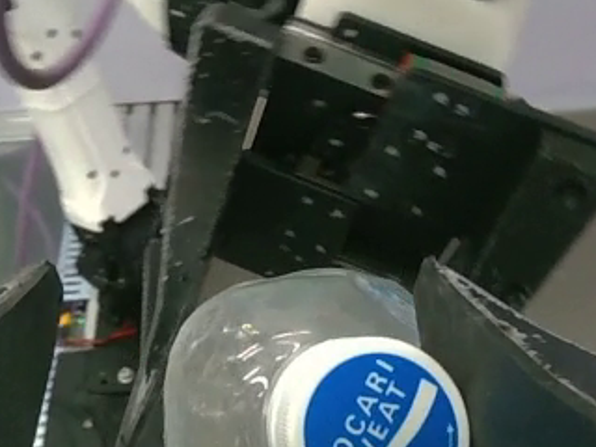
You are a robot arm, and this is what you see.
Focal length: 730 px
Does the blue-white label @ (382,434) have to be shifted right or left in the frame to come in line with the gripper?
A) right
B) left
B
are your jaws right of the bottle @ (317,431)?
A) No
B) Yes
A
